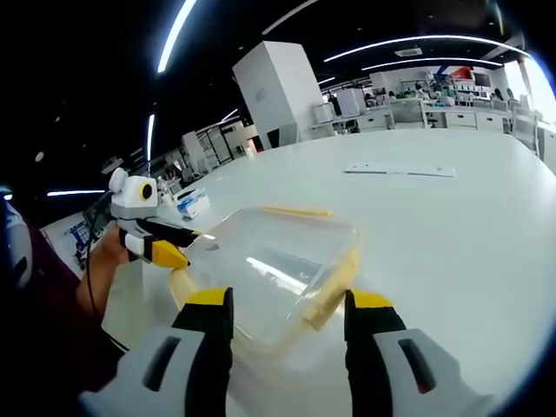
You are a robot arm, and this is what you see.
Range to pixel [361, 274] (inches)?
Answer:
7.7
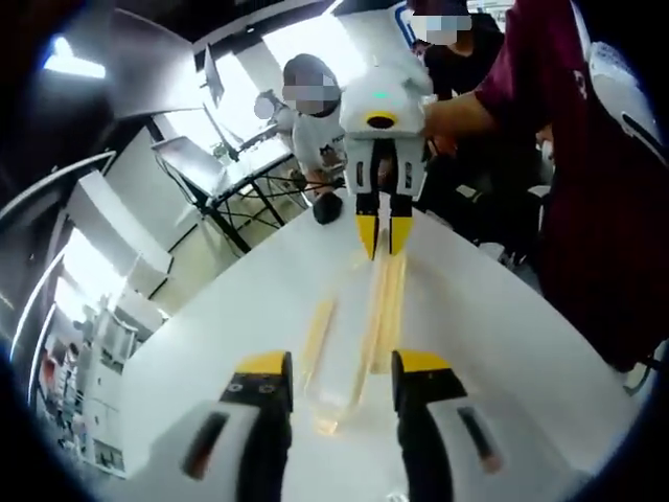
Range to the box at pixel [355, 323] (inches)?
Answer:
11.1
